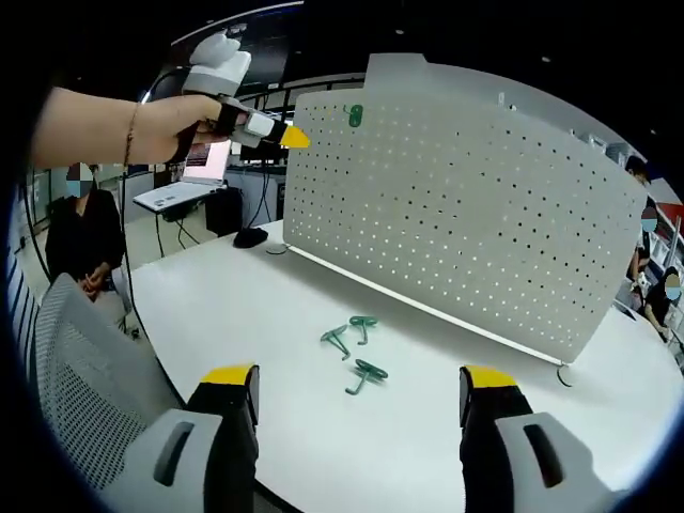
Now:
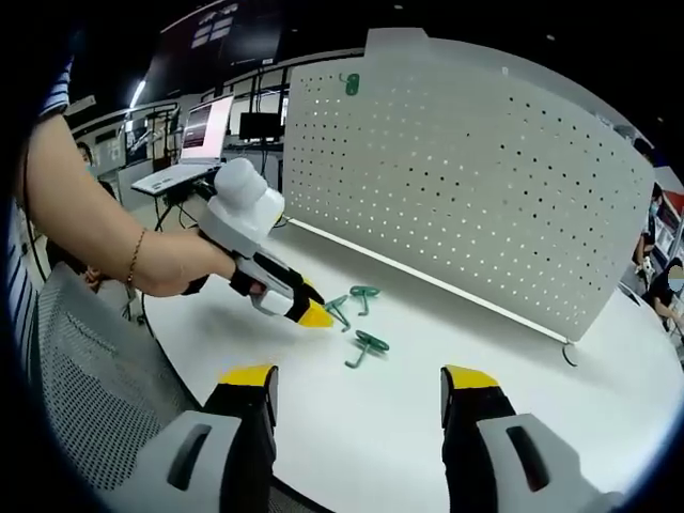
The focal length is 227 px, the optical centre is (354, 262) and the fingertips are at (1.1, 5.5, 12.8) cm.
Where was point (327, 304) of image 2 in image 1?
[327, 332]
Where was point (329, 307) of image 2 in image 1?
[329, 335]
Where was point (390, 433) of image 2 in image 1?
[389, 455]
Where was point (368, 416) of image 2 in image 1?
[367, 439]
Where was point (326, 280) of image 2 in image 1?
[327, 310]
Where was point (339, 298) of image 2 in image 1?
[339, 328]
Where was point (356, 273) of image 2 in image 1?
[356, 304]
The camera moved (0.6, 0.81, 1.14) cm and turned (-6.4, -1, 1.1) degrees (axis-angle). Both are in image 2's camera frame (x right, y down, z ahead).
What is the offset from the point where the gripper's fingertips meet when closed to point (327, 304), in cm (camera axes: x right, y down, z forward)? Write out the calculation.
Same point in image 1: (327, 332)
Lens distortion: small
Corrected for the turn = (327, 332) rotated by (6.4, 1, -1.1) degrees = (333, 305)
Parallax in x = 333 - 327 = 6 px, too small to triangulate
Depth by eye ~ 30.3 cm
Right of the camera = (x - centre x) * depth / focal length = (327 - 354) * 30.3 / 227 = -3.6 cm
Down from the camera = (y - centre y) * depth / focal length = (304 - 262) * 30.3 / 227 = 5.6 cm
From the fingertips = (right, down, depth) - fingertips = (-3.6, 5.6, 30.3) - (1.1, 5.5, 12.8) = (-4.7, 0.1, 17.5) cm
Between the fingers? no
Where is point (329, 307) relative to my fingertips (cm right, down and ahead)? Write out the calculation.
Same point in image 1: (329, 335)
Lens distortion: small
Corrected for the turn = (329, 335) rotated by (6.4, 1, -1.1) degrees = (335, 308)
Parallax in x = 335 - 329 = 6 px, too small to triangulate
Depth by eye ~ 30.0 cm
Right of the camera ~ -3.4 cm
Down from the camera ~ 6.1 cm
From the fingertips = (right, down, depth) - fingertips = (-3.4, 6.1, 30.0) - (1.1, 5.5, 12.8) = (-4.5, 0.6, 17.2) cm
Between the fingers? no
